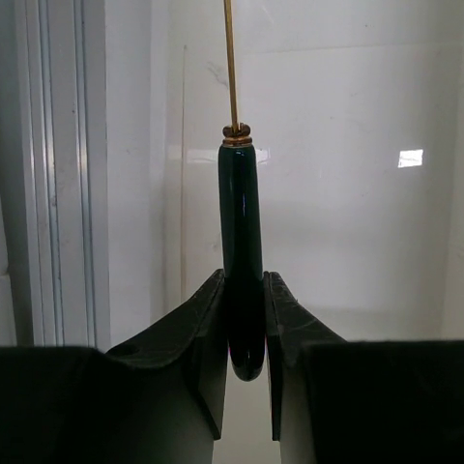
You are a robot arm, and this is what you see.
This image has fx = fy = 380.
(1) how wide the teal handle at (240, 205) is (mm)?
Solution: 11 mm.
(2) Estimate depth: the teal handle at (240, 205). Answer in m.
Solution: 0.107 m.
